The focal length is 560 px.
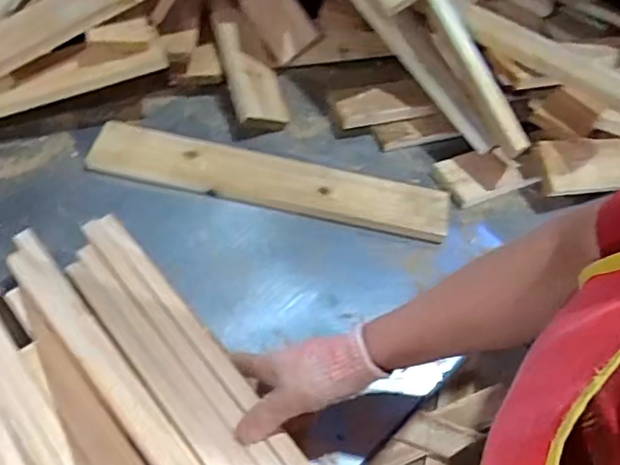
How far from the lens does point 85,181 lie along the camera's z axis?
822 mm

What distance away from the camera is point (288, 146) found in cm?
88.1

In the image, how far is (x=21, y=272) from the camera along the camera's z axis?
24.04 inches

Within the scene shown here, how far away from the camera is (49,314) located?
23.05 inches

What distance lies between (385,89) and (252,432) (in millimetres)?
636

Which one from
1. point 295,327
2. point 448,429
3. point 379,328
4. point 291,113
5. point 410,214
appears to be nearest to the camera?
point 379,328

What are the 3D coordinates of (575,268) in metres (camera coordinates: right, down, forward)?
(0.202, 0.028, 0.427)

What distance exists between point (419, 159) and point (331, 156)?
143 millimetres

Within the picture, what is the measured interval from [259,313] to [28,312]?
26.2cm

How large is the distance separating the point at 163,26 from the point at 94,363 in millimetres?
543

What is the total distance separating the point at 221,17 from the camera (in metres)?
0.950

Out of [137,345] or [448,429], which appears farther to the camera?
[448,429]

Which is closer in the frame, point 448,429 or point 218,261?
point 218,261

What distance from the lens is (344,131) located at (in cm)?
91.3

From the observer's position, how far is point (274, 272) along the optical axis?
2.453 feet

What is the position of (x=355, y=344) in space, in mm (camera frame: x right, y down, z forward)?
(42, 103, 512)

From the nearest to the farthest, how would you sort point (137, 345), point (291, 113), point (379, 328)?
1. point (379, 328)
2. point (137, 345)
3. point (291, 113)

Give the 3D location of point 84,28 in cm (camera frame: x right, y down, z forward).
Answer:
(-31.9, -28.9, 79.6)

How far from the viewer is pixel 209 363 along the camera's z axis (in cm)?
58.4

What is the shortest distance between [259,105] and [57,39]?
0.304m

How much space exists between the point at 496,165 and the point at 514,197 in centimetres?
5.7

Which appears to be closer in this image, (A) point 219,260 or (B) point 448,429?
(A) point 219,260

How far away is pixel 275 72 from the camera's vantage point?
994 millimetres
